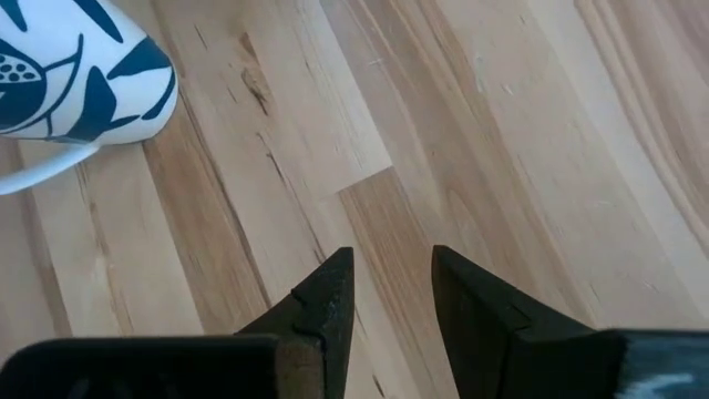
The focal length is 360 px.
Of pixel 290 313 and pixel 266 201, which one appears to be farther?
pixel 266 201

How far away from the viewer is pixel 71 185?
0.737ft

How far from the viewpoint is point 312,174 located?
0.187 metres

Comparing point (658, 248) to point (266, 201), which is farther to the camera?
point (266, 201)

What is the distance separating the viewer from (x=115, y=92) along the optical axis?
0.544 feet

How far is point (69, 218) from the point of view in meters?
0.223

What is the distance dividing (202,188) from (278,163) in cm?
4.9

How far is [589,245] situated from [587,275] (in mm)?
13

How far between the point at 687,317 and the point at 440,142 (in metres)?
0.124

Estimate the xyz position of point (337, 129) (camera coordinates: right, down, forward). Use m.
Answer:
(-0.012, -0.037, 0.185)

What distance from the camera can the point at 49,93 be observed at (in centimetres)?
14.0

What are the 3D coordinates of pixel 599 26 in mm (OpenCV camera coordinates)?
(106, -78, 159)

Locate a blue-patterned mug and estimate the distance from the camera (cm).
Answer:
(76, 72), 14.6 cm

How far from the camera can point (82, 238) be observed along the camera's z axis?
0.723 ft

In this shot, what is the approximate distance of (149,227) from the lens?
20.9 cm

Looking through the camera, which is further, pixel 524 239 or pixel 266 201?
pixel 266 201

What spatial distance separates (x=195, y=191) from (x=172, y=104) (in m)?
0.052

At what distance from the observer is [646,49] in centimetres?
15.4
